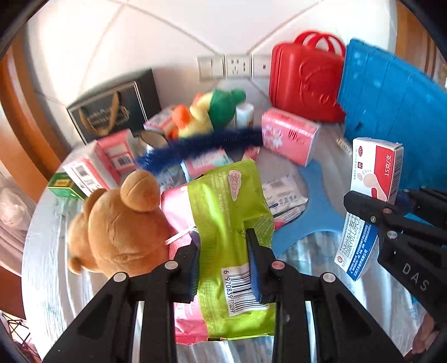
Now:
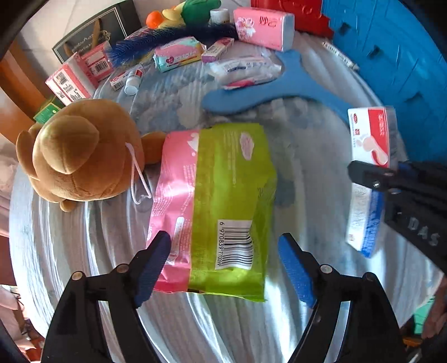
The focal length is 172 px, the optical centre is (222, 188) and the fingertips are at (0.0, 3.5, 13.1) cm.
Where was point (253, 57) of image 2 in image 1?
[283, 185]
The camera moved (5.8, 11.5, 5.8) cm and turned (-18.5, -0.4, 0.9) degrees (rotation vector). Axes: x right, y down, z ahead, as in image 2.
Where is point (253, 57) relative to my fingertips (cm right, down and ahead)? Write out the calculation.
Same point in image 1: (283, 185)
Lens distortion: too large to triangulate
Estimated depth ≈ 21.1 cm
Right of the camera ≈ 5.0 cm
Down from the camera ≈ -20.9 cm
Offset = (right, down, depth) - fingertips = (5.0, -20.9, 21.1) - (0.0, 3.5, 13.1) = (5.0, -24.4, 8.0) cm
If I closed now, would that point be between the fingertips? no
